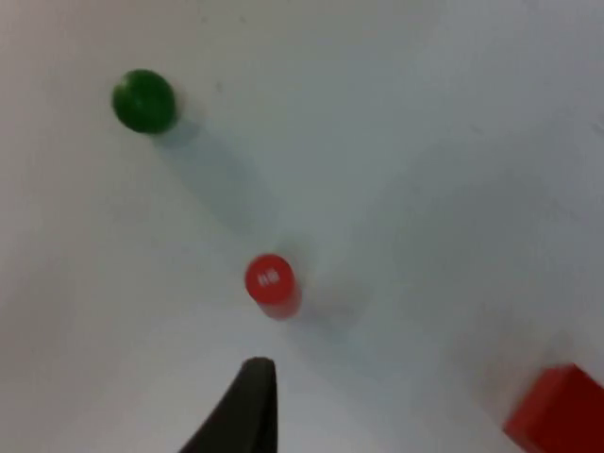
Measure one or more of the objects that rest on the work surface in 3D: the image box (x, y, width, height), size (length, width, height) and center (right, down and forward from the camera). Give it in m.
1. red cylinder: [245, 254, 55, 65]; [0.032, 0.027, 0.064]; [-0.017, 0.040, 0.352] m
2. green ball: [112, 69, 65, 65]; [0.037, 0.037, 0.044]; [-0.106, -0.081, 0.407] m

